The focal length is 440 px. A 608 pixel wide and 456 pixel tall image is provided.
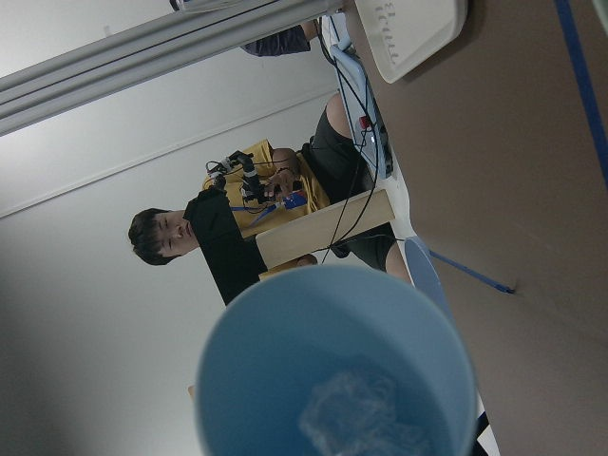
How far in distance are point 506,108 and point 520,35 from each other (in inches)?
2.27

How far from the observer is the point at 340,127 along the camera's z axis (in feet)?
4.31

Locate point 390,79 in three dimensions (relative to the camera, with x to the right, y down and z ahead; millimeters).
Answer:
(96, -168, 492)

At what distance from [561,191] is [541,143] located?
35mm

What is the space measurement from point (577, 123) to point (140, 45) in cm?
52.7

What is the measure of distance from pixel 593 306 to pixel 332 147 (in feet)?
3.86

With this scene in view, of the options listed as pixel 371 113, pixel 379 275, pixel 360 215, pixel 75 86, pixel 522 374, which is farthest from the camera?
pixel 360 215

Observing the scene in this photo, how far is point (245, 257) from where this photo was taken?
123.2cm

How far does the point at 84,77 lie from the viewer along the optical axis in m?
0.58

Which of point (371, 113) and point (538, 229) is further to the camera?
point (371, 113)

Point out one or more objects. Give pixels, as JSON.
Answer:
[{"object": "person", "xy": [177, 233]}, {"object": "cup", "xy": [332, 361]}]

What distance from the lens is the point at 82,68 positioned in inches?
22.90

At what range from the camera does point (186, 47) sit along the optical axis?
1.925 feet

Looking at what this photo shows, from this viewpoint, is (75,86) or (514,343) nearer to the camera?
(514,343)

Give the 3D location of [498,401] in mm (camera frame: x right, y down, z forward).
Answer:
(268, 236, 609)

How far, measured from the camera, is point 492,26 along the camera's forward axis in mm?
297

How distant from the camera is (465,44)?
340 millimetres

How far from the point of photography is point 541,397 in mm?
458
